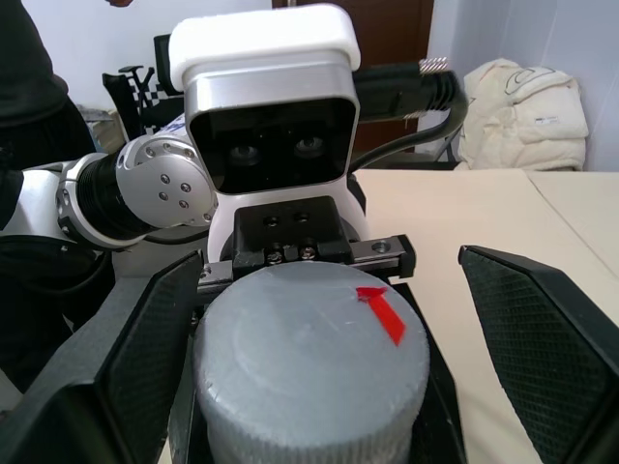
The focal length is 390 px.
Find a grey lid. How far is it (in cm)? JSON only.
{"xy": [304, 381], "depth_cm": 6.5}
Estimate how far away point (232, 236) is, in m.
0.126
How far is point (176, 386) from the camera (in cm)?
7.6
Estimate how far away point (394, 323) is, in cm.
7.5
